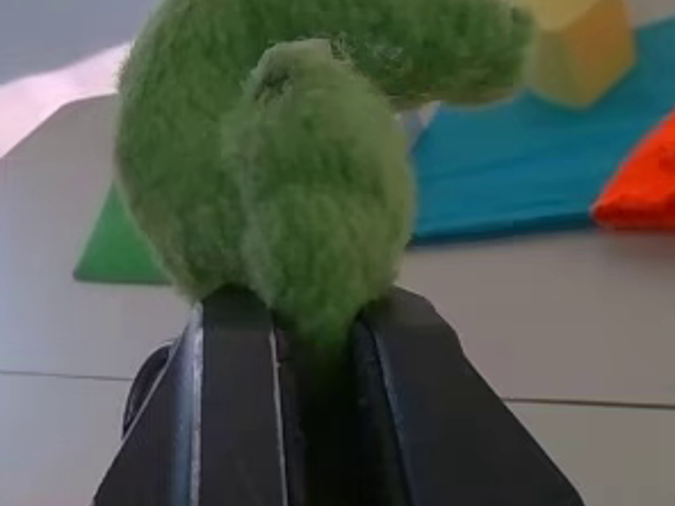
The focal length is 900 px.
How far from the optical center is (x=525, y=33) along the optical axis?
10.5 cm

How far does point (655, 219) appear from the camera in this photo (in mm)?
410

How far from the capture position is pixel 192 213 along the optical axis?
0.318ft

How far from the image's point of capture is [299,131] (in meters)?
0.087

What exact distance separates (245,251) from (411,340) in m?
0.020

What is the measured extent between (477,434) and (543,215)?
38.0 centimetres

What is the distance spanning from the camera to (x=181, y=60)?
10.4 cm

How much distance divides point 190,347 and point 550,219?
37.6 centimetres

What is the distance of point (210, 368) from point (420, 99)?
48mm

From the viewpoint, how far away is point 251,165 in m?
0.089

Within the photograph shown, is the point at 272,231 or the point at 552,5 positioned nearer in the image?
the point at 272,231

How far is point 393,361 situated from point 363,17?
44mm

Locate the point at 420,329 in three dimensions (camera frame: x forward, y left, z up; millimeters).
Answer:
(84, -7, -7)

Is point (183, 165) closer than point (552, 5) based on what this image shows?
Yes

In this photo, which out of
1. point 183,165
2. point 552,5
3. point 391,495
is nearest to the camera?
point 391,495

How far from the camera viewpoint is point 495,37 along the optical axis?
0.102 metres

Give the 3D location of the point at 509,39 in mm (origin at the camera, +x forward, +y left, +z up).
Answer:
(103, -19, 24)

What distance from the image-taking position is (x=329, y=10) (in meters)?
0.104

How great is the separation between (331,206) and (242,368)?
0.020m

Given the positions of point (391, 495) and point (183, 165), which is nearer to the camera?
point (391, 495)

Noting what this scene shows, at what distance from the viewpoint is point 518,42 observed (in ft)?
0.341

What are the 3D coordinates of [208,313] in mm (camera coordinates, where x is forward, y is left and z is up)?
(84, 12, -6)

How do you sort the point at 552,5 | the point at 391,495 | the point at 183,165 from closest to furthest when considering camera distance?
the point at 391,495, the point at 183,165, the point at 552,5
